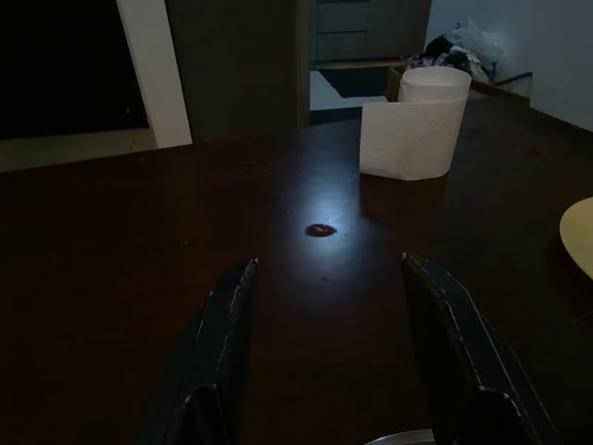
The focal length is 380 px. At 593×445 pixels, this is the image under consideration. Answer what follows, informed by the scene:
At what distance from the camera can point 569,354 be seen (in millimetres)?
244

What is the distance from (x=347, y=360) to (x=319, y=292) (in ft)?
0.201

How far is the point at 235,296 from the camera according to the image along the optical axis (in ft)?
0.286

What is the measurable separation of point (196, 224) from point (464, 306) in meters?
0.312

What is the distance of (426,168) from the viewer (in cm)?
40.7

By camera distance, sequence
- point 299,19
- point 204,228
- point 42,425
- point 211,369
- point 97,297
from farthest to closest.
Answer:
point 299,19, point 204,228, point 97,297, point 42,425, point 211,369

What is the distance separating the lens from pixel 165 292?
293 millimetres

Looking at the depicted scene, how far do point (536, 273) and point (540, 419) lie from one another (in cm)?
28.7

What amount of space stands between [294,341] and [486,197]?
0.894ft

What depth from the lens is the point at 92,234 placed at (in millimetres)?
352

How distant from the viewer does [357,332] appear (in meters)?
0.260

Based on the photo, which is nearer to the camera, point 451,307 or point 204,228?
point 451,307

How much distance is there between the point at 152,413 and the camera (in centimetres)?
6.4

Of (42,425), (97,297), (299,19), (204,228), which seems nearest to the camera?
(42,425)

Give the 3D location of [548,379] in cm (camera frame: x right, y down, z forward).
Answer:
(15.5, 9.7, 22.9)

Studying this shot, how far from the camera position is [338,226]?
35.8 centimetres

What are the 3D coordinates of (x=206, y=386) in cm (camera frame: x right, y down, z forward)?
(-1.6, 2.8, 6.4)

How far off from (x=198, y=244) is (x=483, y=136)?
16.46 inches

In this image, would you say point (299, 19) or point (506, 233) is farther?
point (299, 19)

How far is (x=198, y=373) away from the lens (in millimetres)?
67

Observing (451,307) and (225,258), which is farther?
(225,258)

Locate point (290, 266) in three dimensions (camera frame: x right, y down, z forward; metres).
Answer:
(-0.006, 0.037, 0.314)

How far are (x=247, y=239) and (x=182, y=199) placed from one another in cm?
10.1
